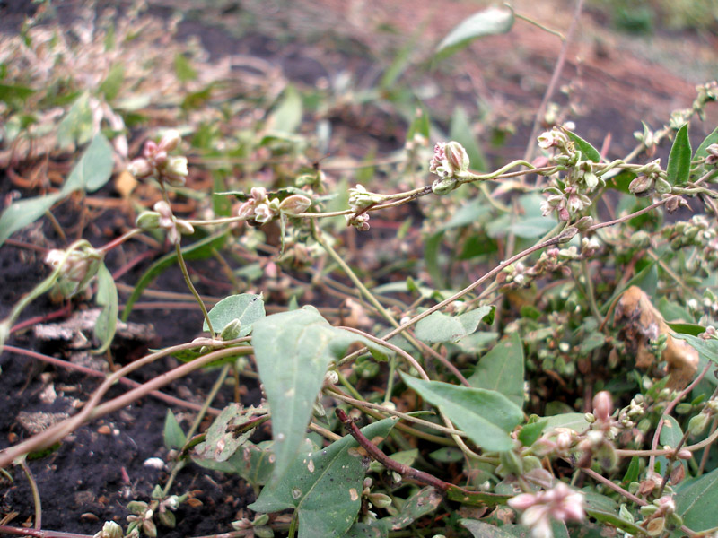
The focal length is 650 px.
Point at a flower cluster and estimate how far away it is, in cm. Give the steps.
Pixel: (573, 179)
Opposite edges: (560, 128), (570, 219)
Size in the image = √((570 - 560)² + (219 - 128)²) = 92 px
Actual size ≈ 1.9 cm
Depth = focal length × actual size / size in the image = 650 × 1.9 / 92 = 13.4 cm
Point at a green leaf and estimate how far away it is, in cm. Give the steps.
Pixel: (295, 371)
Opposite edges: (275, 481), (306, 307)
Size in the image = √((306 - 275)² + (481 - 307)²) = 177 px
Actual size ≈ 3.0 cm
Depth = focal length × actual size / size in the image = 650 × 3.0 / 177 = 11.0 cm
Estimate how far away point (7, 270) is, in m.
0.19
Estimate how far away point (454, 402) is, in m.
0.12
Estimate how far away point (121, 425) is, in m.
0.16
